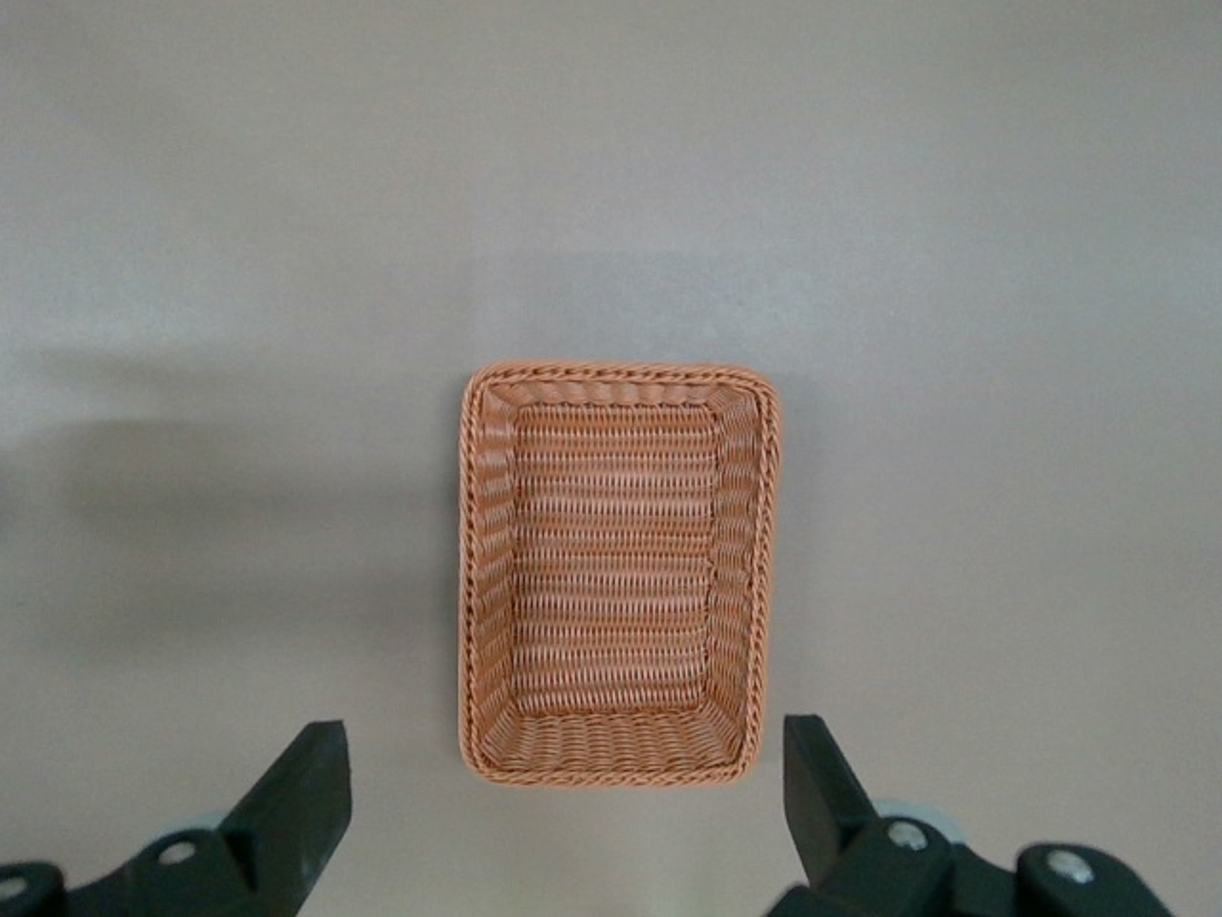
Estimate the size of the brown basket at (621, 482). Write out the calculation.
Real span ≈ 33.5 cm
Opposite edges: (619, 365), (619, 784)
Span in the image = 784 - 365 = 419 px
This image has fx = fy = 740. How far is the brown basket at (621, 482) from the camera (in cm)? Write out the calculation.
Distance = focal length * real span / span in the image = 740 * 33.5 / 419 = 59.2 cm
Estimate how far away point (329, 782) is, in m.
0.139
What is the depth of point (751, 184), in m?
0.604
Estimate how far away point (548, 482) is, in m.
0.620
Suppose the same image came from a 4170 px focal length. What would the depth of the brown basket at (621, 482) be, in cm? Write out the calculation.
Distance = focal length * real span / span in the image = 4170 * 33.5 / 419 = 333.4 cm
